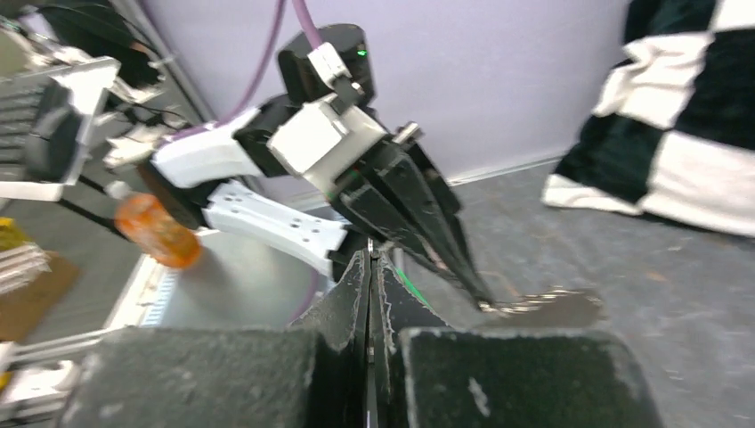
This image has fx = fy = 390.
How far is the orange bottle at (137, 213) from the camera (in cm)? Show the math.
Actual size ≈ 20.9 cm
Endpoints: (108, 186), (191, 264)
Size in the image = √((191 - 108)² + (264 - 186)²) = 114 px
Distance = focal length × actual size / size in the image = 390 × 20.9 / 114 = 71.5 cm
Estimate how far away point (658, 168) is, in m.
0.519
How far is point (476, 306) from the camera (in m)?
0.265
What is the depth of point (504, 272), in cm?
57.2
